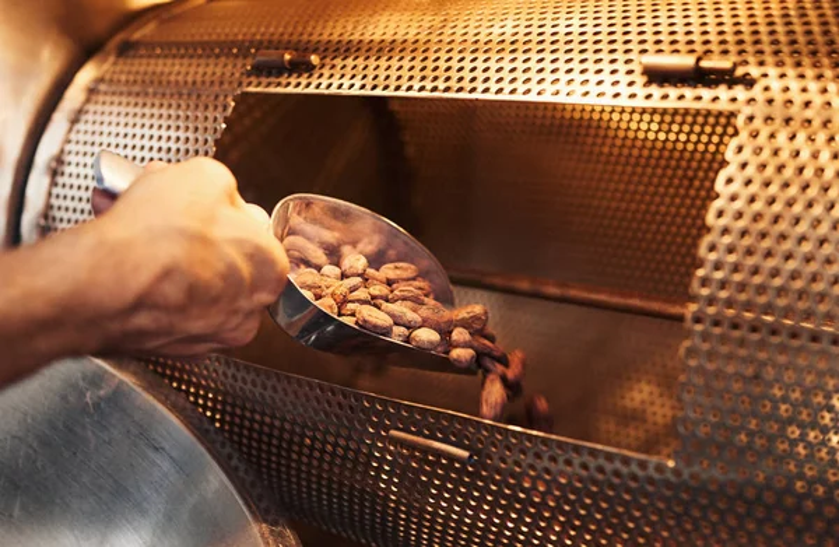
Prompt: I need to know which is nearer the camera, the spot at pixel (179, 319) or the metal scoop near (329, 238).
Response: The spot at pixel (179, 319).

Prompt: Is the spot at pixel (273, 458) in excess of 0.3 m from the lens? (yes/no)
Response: Yes.

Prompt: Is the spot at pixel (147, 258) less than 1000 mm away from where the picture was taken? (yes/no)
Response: Yes.

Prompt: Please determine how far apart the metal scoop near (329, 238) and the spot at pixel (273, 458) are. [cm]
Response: Around 11.9 cm.

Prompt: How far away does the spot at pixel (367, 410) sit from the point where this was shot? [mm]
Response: Around 587 mm.

